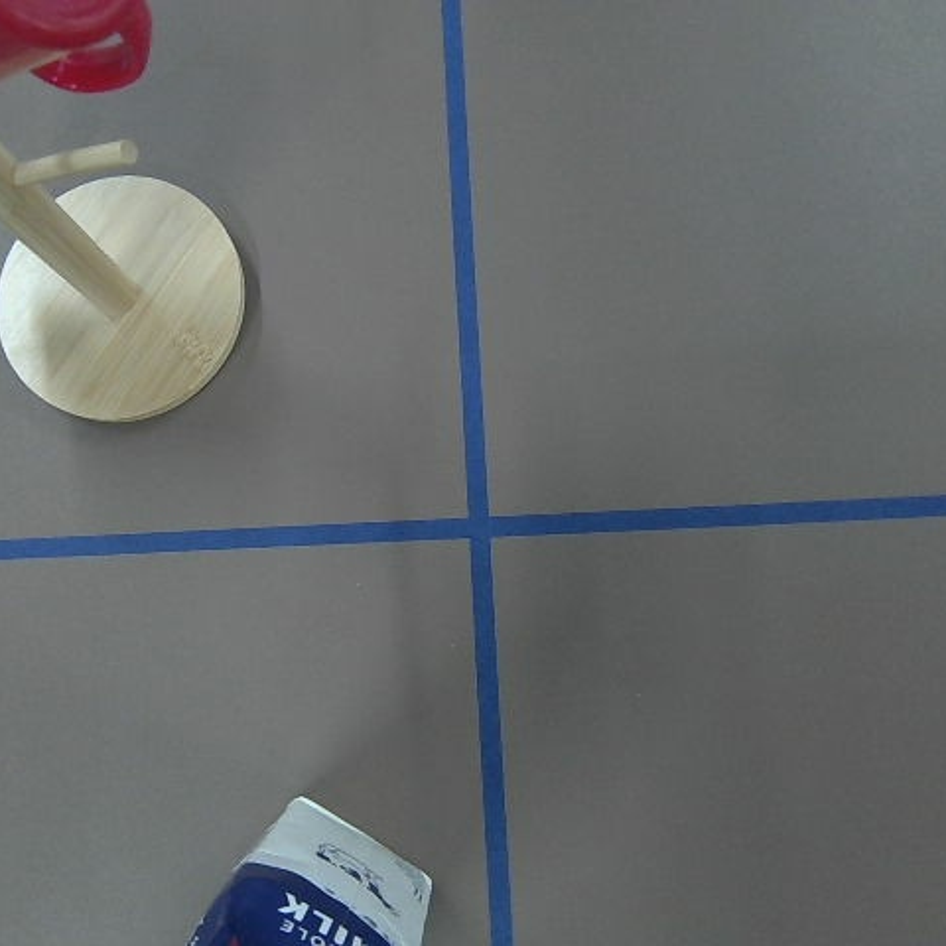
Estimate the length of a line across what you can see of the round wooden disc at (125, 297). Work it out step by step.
Actual span ≈ 12.6 cm
Endpoints: (36, 391), (210, 209)
Span in pixels = √((210 - 36)² + (391 - 209)²) = 252 px
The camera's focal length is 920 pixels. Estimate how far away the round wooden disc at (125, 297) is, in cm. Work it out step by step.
Distance from the camera = focal length × actual span / span in pixels = 920 × 12.6 / 252 = 46.0 cm
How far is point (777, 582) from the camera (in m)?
0.427
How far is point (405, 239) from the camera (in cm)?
46.5
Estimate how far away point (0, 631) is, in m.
0.453
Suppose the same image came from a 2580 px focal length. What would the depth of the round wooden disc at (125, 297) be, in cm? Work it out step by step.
Distance from the camera = focal length × actual span / span in pixels = 2580 × 12.6 / 252 = 129.0 cm
